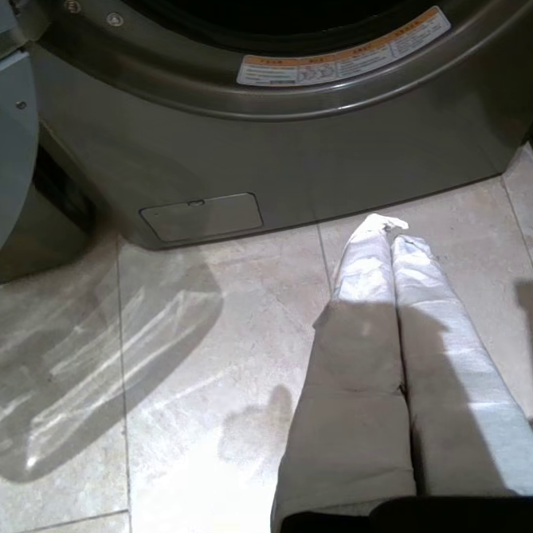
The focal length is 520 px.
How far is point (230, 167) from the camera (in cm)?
65.2
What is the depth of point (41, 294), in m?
0.806
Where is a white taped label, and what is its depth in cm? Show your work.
Pixel: (264, 72)
Opposite edges: (238, 82), (450, 26)
Size in the image = √((450 - 238)² + (82 - 26)²) = 219 px
Physical size ≈ 24.0 cm
Distance = focal length · physical size / size in the image = 520 · 24.0 / 219 = 57.0 cm
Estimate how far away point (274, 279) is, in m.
0.822
